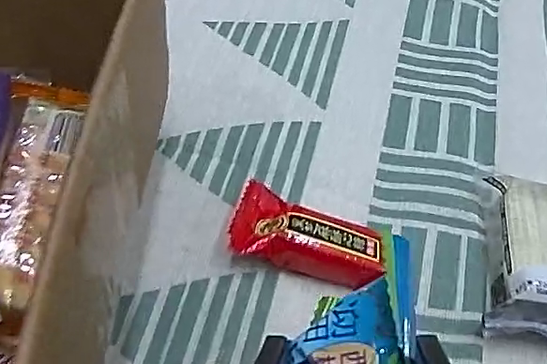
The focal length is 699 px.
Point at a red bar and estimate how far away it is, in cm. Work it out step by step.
Position in the image: (309, 236)
Edges: (296, 273), (321, 212)
Apparent span = √((321 − 296)² + (273 − 212)²) = 66 px
Real span ≈ 2.6 cm
Distance from the camera = focal length × real span ÷ apparent span = 699 × 2.6 ÷ 66 = 27.5 cm
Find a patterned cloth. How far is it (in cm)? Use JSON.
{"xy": [454, 10], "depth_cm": 40.4}
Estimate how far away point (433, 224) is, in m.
0.304
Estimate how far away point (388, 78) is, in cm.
35.8
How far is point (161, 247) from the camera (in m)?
0.266
